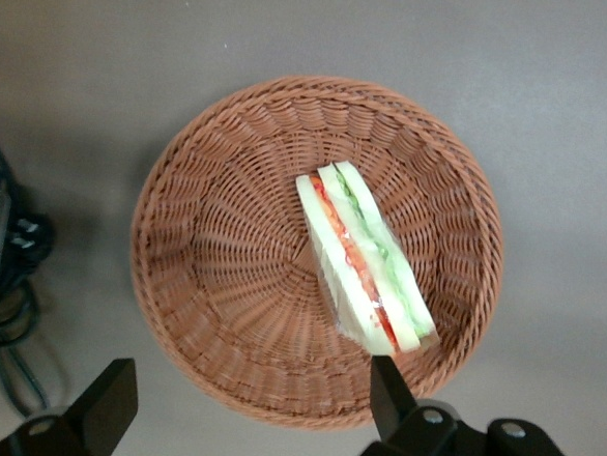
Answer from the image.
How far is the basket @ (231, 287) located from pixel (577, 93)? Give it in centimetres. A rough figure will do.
33 cm
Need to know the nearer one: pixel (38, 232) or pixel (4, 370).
Pixel (38, 232)
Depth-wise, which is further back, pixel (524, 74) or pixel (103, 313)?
Pixel (103, 313)
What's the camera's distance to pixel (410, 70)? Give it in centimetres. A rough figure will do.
33 cm
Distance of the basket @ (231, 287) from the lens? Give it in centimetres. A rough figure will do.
37 cm
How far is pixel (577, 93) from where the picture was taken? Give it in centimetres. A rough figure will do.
32 cm
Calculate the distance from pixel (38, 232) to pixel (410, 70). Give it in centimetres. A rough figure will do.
35 cm
